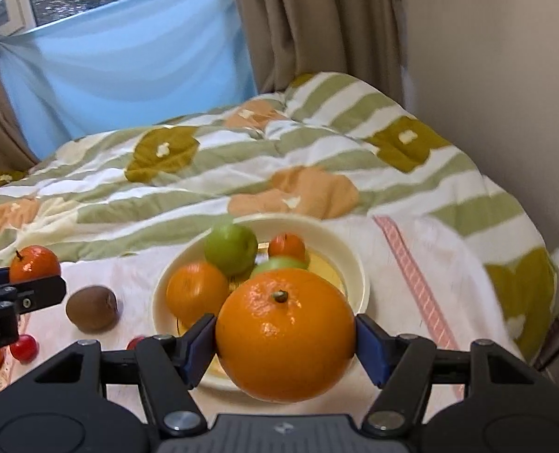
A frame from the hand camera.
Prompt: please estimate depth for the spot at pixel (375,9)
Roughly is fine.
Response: around 1.16 metres

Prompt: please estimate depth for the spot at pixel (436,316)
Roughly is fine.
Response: around 0.28 metres

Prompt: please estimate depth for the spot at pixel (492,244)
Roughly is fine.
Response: around 0.54 metres

